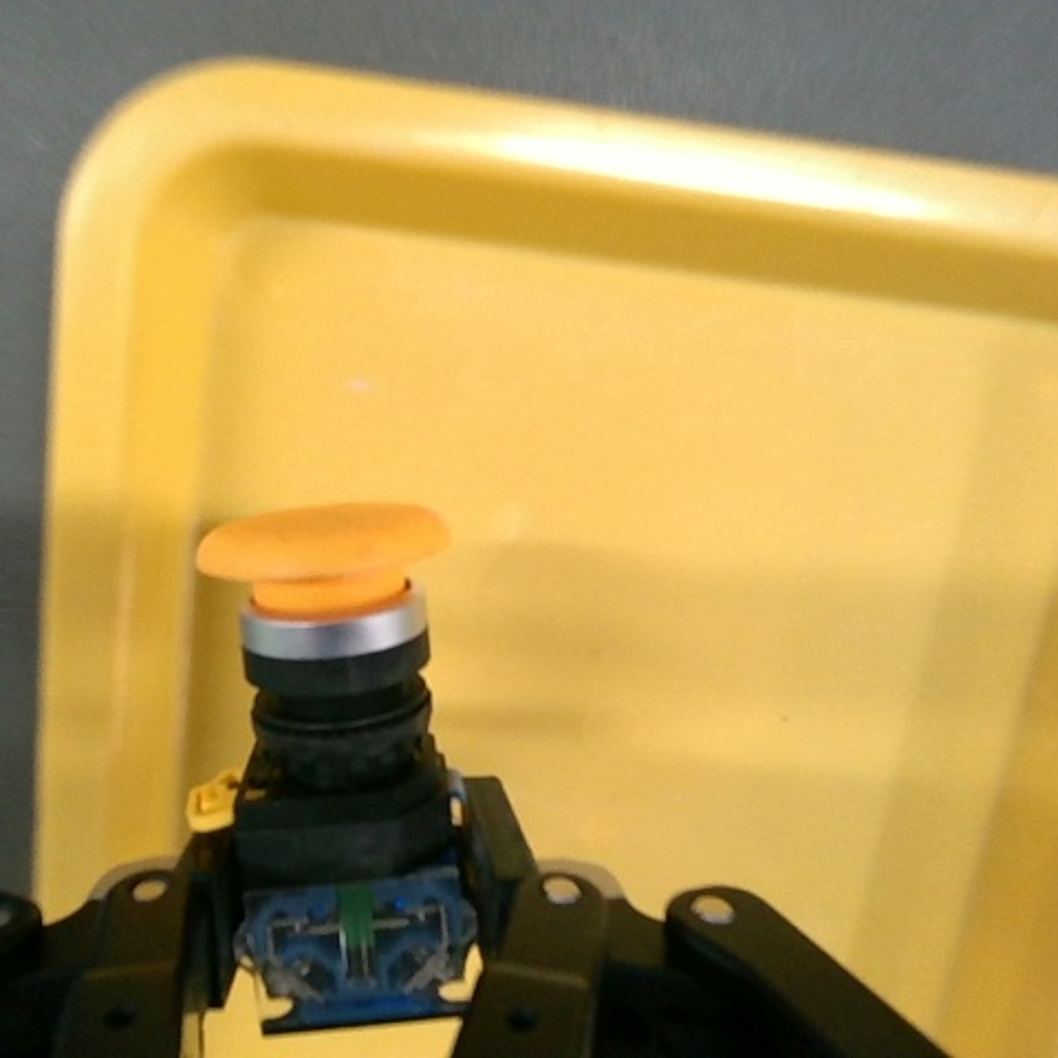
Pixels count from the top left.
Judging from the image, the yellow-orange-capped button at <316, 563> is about 3.8 cm long.
